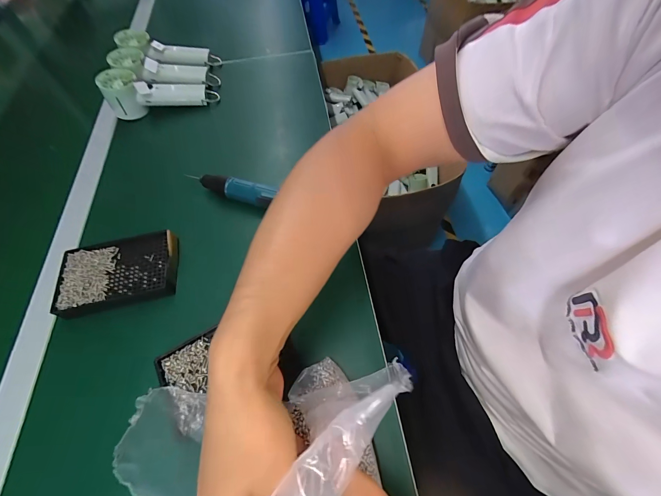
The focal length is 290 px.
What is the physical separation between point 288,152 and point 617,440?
0.520 m

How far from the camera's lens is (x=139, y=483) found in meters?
0.202

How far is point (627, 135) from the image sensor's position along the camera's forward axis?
0.536ft

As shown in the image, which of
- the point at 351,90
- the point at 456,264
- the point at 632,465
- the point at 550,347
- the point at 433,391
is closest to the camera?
the point at 632,465

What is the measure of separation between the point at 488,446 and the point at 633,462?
0.739 ft

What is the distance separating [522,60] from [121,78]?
2.059ft

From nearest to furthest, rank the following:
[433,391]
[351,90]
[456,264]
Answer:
1. [433,391]
2. [456,264]
3. [351,90]

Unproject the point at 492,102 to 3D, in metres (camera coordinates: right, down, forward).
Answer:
(0.110, -0.099, 0.197)

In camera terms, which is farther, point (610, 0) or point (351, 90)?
point (351, 90)

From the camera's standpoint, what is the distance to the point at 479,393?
41.6 cm

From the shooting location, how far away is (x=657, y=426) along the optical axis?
0.626 feet

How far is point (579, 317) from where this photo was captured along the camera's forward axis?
0.216 m

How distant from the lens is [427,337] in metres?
0.482

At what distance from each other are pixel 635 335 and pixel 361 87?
1.279 metres

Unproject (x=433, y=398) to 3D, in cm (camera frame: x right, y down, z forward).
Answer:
(15.6, 22.9, 43.9)

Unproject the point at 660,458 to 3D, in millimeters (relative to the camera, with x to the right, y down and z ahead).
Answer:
(217, 139, 191)

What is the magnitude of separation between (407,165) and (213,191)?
302mm

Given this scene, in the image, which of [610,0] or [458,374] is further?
[458,374]

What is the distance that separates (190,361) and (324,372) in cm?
14.9

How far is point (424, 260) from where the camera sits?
52.1 centimetres

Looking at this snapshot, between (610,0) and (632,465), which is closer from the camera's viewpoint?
(610,0)

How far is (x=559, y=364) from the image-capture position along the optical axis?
25.5 cm

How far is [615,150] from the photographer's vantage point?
16.9 cm
